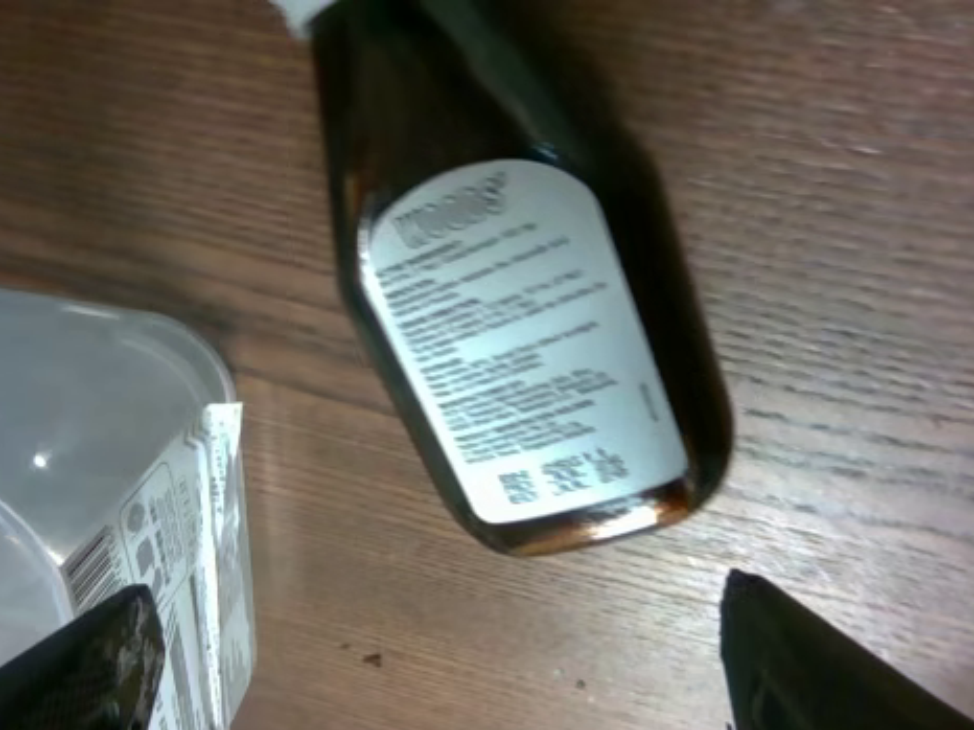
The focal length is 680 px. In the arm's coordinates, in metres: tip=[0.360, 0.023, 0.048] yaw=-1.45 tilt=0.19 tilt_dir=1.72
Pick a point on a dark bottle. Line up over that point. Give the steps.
Dark bottle: at (519, 293)
Going straight down, the gripper lands at: (443, 510)
Offset right in the image ≈ 0.010 m
Offset up in the image ≈ 0.041 m
Image right, in the arm's axes = (cos(yaw), sin(yaw)) = (cos(-1.45), sin(-1.45)) = (0.121, -0.993)
Image up, in the arm's axes = (-sin(yaw), cos(yaw)) = (0.993, 0.121)
Move = offset right · image right + offset up · image up = 0.010 · (0.121, -0.993) + 0.041 · (0.993, 0.121) = (0.042, -0.005) m
New position = tip + move = (0.360, 0.023) + (0.042, -0.005) = (0.402, 0.018) m
Length of the move = √(0.042² + (-0.005)²) = 0.042 m
Lined up to begin with (within 0.02 m)? 0.042 ≥ 0.02, so no
